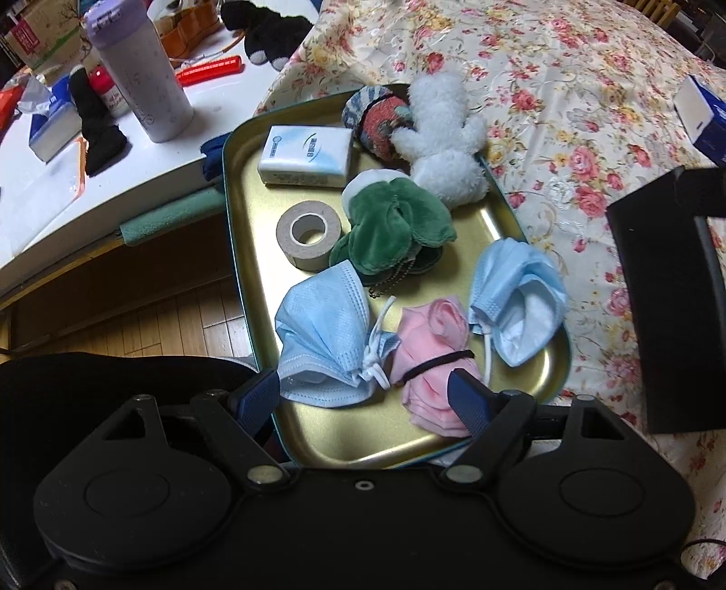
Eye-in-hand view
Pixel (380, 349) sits 20 centimetres from the camera.
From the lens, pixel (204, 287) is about 55 centimetres away.
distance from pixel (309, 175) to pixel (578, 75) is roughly 27 centimetres
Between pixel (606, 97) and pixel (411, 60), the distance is 20 centimetres.
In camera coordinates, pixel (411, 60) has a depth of 29 centimetres.
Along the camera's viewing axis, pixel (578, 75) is 22 centimetres out.
